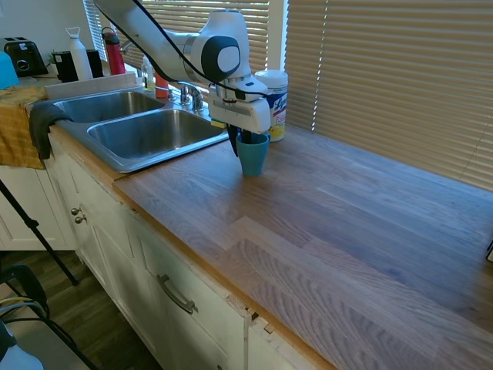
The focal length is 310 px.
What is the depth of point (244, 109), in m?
0.707
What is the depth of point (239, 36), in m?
0.628
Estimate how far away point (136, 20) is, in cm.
53.9
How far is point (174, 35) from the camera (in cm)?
61.6
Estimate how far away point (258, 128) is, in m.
0.693
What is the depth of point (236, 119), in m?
0.744
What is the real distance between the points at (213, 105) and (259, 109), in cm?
17.1
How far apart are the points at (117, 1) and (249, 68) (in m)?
0.316
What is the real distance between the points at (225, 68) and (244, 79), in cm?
9.1
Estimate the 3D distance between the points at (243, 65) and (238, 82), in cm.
3.6
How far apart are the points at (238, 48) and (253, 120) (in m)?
0.155
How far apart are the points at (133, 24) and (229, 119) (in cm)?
30.1
